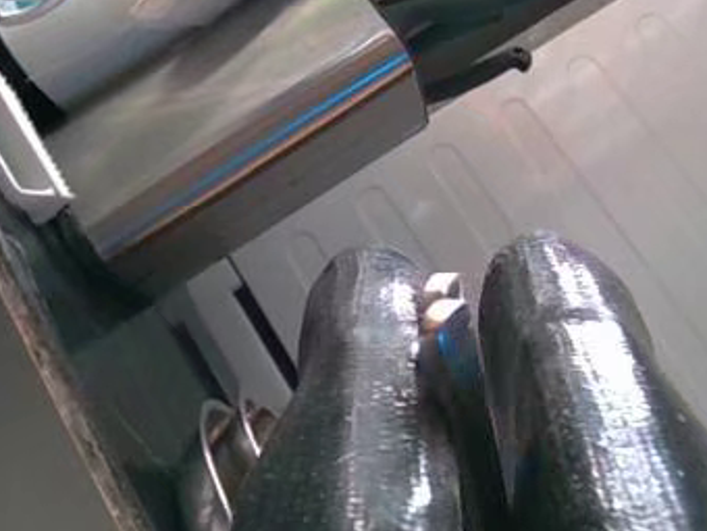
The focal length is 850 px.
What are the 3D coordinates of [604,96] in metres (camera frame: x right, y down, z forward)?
(0.237, -0.160, 0.765)

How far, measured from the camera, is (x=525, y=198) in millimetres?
753

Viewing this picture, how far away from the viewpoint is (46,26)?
475 millimetres

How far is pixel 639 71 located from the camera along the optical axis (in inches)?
30.16

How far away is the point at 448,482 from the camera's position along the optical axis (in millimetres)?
63

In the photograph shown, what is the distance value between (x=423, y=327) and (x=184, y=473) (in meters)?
0.32

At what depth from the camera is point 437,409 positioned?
6.9 cm

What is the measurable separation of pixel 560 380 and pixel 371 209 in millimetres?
706

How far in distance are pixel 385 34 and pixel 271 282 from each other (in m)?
0.33

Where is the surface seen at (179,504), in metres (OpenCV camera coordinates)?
(-0.077, 0.106, 0.372)

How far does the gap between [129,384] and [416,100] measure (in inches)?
9.49

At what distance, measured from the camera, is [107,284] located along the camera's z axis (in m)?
0.49

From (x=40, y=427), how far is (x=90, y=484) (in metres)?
0.03

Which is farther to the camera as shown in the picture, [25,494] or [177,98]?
[177,98]

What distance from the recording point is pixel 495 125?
2.526ft

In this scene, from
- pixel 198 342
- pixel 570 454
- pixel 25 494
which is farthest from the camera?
pixel 198 342

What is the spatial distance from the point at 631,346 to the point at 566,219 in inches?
27.48

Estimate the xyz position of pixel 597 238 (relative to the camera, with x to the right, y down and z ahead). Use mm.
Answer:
(221, -25, 736)

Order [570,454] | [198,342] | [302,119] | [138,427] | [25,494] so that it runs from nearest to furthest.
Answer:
[570,454] → [25,494] → [138,427] → [302,119] → [198,342]

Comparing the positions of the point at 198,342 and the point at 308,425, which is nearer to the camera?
the point at 308,425

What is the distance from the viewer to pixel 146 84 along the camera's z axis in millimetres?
495

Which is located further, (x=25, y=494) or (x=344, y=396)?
(x=25, y=494)

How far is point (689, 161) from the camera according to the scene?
743 mm
